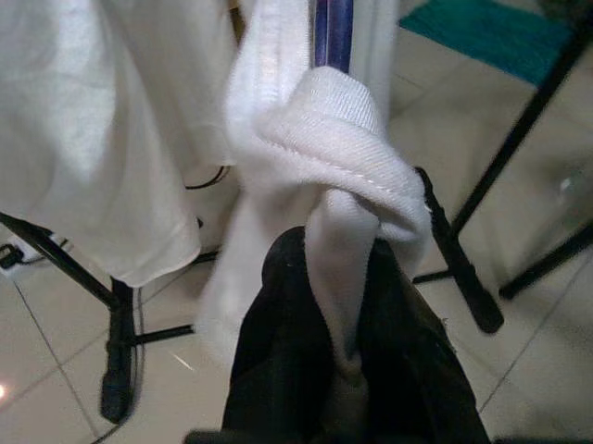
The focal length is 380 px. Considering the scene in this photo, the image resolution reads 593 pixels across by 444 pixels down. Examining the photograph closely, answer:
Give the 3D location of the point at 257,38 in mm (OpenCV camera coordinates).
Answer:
(-11, -47, 97)

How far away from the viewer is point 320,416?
0.201 feet

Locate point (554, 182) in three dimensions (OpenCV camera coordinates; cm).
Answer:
(59.3, -8.8, 88.7)

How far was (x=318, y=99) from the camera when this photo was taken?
76mm

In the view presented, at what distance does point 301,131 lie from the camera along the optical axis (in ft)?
0.240

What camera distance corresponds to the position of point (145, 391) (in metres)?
0.638

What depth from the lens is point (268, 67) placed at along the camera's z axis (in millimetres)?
93

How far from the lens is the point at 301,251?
65 millimetres

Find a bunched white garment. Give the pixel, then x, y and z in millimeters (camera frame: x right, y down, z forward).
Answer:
(323, 148), at (4, -13, 69)

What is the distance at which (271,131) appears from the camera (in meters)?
0.082

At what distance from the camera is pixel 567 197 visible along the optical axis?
0.863 metres

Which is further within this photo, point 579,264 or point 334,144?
point 579,264

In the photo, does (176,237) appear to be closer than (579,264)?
Yes

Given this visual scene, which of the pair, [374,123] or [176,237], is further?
[176,237]

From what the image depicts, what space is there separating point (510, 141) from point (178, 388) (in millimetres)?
664

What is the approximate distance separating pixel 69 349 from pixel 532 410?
2.635ft

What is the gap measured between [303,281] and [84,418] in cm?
73.0

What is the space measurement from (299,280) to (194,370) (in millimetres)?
670
